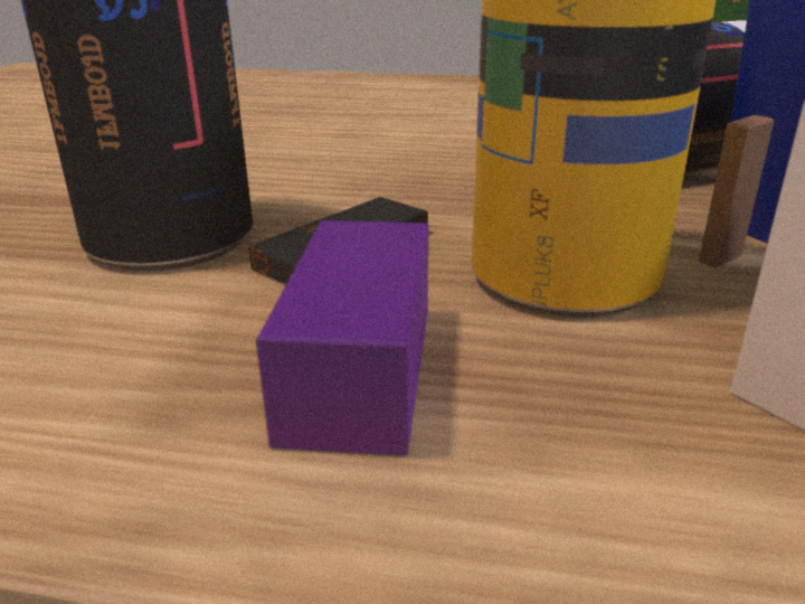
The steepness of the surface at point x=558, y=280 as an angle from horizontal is 90°.
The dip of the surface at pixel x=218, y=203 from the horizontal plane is 90°.
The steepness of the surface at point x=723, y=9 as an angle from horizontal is 90°.
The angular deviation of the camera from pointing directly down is 62°.
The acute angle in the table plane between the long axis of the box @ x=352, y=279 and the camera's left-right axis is 84°.
